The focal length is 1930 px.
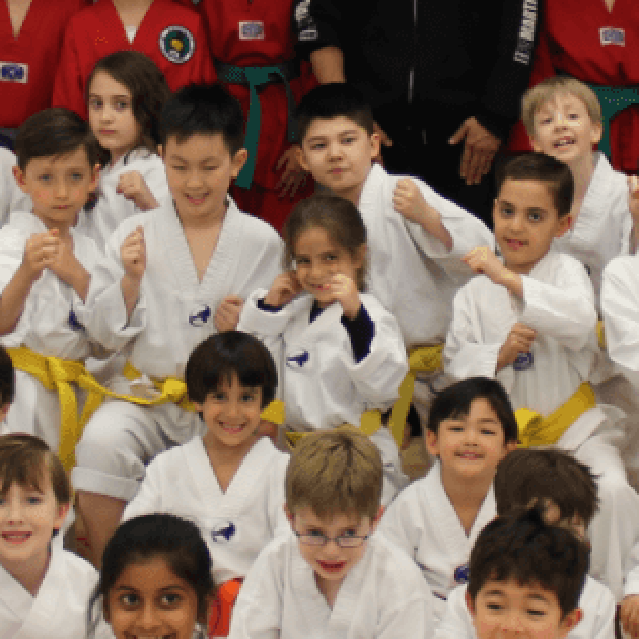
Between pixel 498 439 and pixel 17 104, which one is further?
pixel 17 104

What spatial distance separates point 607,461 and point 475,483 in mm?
512

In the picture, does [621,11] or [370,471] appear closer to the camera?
[370,471]

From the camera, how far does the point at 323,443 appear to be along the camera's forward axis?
15.9ft

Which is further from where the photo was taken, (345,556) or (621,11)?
(621,11)

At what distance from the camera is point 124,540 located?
4314 millimetres

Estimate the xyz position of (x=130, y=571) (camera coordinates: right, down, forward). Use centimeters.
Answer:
(-41, 55, 430)

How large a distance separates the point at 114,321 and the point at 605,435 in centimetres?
147

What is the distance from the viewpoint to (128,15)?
6.43 metres

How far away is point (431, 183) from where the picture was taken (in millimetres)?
6230

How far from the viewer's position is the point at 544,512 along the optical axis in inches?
180

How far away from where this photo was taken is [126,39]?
21.0 feet

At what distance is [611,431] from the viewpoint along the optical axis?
18.0ft

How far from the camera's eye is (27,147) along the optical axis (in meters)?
5.84

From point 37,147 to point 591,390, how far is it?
5.88 ft

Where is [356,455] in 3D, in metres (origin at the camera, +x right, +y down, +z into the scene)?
(0.09, 0.34, 4.81)

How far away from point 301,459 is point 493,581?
730 mm

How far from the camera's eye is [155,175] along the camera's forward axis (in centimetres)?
596

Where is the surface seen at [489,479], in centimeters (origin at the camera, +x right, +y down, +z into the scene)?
(45, 42, 506)

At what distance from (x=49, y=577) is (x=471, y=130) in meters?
2.18

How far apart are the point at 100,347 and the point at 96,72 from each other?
0.94 meters
